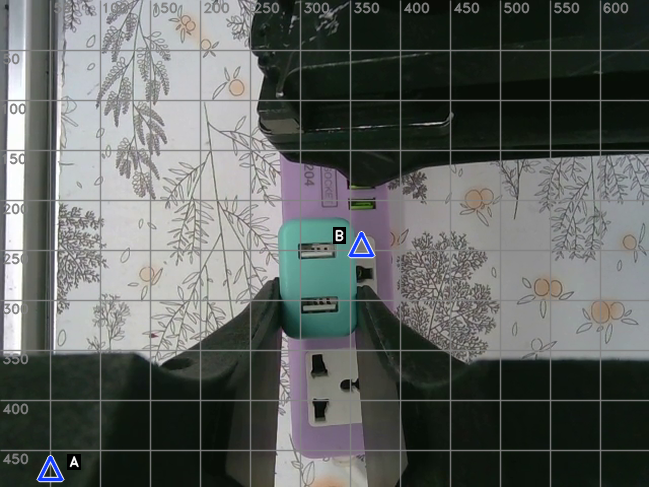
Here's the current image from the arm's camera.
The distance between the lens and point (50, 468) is 3.0 cm.
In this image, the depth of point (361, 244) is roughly 18.0 cm.
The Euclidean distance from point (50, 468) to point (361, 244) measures 15.6 cm.
